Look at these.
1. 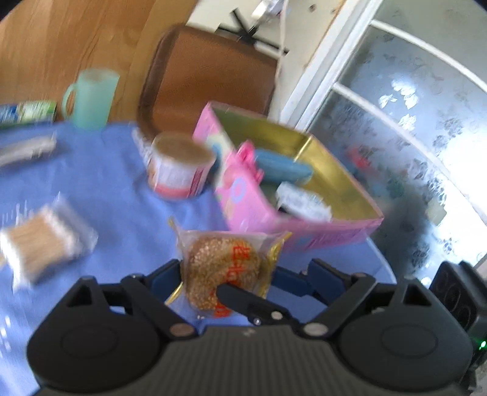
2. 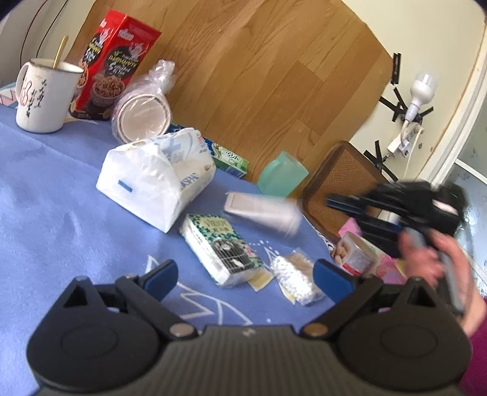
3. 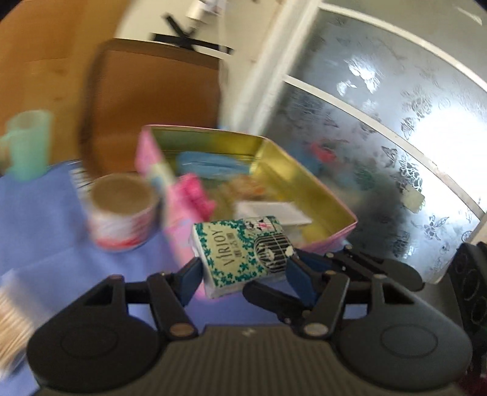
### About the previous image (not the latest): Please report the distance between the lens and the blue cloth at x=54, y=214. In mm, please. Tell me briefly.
127 mm, roughly.

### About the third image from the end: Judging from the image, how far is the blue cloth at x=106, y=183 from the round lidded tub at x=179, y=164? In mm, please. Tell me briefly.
Around 101 mm.

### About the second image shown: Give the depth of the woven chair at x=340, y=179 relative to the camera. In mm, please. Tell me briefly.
It's about 610 mm away.

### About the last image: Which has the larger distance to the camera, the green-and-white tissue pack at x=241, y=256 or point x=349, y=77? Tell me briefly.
The more distant is point x=349, y=77.

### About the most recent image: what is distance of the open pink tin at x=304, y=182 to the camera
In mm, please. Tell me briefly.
Maybe 471 mm.

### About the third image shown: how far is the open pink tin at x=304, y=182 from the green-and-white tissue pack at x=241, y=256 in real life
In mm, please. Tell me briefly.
They're about 357 mm apart.

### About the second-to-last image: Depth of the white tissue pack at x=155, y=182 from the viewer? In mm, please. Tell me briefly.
The depth is 174 mm.

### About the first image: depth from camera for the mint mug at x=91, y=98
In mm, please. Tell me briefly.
That's 281 mm.

